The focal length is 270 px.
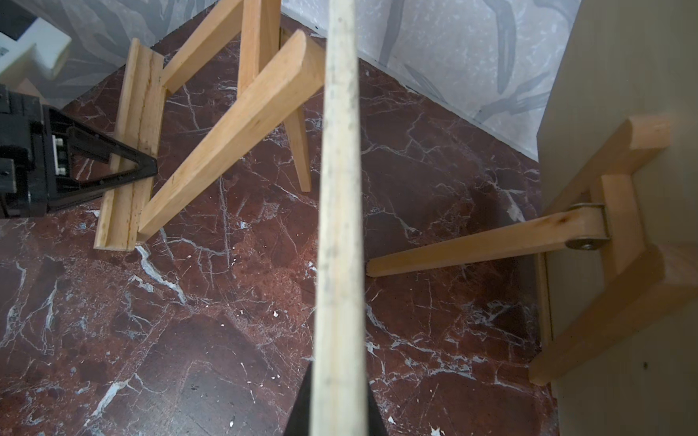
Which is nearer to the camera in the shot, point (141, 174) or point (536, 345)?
point (141, 174)

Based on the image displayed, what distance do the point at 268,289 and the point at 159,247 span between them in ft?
0.526

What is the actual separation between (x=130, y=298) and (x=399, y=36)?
0.554 metres

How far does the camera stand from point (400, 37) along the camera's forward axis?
474 mm

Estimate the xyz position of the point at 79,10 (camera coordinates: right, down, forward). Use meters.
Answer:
(-0.447, -0.322, 0.416)

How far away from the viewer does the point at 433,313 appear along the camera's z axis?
347 millimetres

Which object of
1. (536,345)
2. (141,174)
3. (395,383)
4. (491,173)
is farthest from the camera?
(491,173)

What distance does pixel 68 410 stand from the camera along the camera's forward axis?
0.889 ft

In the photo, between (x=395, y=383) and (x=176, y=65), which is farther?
(x=395, y=383)

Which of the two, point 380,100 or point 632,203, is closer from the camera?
point 632,203

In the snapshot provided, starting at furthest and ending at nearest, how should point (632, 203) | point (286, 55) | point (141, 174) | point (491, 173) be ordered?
1. point (491, 173)
2. point (141, 174)
3. point (632, 203)
4. point (286, 55)

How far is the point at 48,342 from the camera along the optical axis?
291 mm

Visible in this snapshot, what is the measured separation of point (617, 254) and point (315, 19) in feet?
1.936

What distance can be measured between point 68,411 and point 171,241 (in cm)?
19.8

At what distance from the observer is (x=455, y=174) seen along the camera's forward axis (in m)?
0.428

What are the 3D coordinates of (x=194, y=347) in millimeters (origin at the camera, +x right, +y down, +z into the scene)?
(-186, 144, 306)

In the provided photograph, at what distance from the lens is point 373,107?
464 millimetres

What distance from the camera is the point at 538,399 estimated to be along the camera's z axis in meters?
0.323

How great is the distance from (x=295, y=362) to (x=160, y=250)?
22.7 cm

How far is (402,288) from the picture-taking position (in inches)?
13.97

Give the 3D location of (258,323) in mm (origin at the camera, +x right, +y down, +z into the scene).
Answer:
(-113, 121, 322)

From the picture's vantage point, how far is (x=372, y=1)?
0.458 metres

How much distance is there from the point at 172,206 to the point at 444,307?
324 mm
